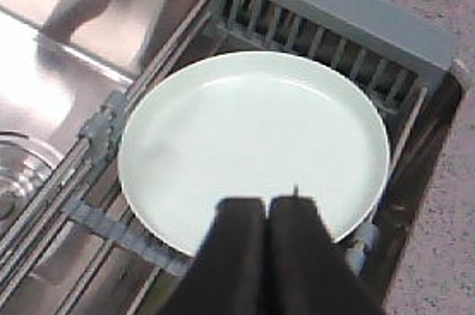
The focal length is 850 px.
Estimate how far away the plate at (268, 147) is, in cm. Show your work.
Real size ≈ 18.0 cm
Edges: (119, 163), (385, 135)
Apparent size = √((385 - 119)² + (163 - 135)²) = 267 px
Distance = focal length × real size / apparent size = 850 × 18.0 / 267 = 57.3 cm
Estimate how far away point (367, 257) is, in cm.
51.2
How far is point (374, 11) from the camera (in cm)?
62.4
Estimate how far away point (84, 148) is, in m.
0.521
